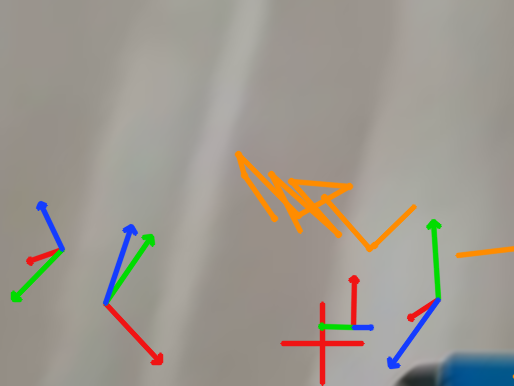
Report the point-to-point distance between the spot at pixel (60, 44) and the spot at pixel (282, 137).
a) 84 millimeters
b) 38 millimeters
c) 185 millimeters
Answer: a) 84 millimeters
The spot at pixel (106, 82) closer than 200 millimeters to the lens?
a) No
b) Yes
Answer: a) No
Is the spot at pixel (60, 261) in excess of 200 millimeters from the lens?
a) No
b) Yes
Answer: b) Yes
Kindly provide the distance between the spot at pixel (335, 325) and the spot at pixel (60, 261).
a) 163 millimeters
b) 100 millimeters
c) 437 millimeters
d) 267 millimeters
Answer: b) 100 millimeters
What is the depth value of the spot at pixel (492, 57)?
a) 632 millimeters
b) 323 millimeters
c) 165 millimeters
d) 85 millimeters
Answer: b) 323 millimeters
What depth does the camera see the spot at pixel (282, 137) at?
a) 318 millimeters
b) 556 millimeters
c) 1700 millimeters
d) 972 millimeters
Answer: a) 318 millimeters
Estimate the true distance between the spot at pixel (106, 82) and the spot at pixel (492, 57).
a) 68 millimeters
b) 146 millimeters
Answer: b) 146 millimeters
